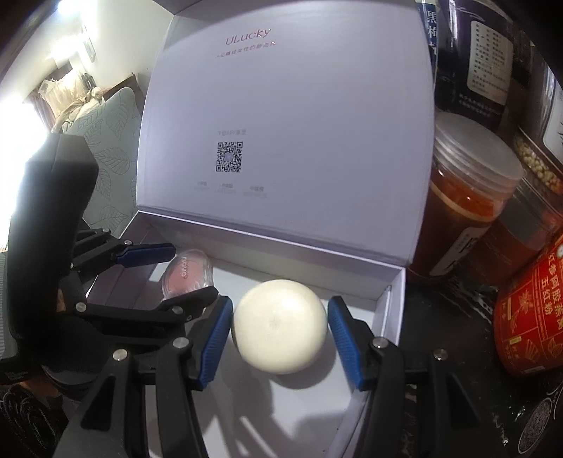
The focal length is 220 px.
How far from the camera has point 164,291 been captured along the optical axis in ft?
0.57

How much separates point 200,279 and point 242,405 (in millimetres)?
107

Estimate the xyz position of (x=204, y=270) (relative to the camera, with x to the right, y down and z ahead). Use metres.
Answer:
(-0.065, 0.022, 0.177)

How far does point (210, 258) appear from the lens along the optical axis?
191 mm

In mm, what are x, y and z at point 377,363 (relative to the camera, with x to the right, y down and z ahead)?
(37, 45, 66)

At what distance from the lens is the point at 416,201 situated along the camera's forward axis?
0.09 m

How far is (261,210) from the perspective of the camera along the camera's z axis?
123 millimetres

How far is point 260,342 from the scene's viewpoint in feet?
0.31

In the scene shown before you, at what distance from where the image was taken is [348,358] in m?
0.08

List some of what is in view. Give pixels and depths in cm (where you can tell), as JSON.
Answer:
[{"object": "red tin", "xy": [535, 309]}, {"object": "compact", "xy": [188, 273], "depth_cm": 17.7}, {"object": "cream round-topped jar", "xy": [280, 325], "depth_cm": 9.7}]

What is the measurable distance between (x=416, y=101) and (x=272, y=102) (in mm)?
77

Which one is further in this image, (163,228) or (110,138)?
(110,138)

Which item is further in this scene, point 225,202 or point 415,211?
point 225,202

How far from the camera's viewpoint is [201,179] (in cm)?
13.3

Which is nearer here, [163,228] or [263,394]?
[263,394]

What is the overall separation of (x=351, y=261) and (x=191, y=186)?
115mm

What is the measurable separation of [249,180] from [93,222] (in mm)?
759

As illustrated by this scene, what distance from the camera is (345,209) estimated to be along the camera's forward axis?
0.10 metres
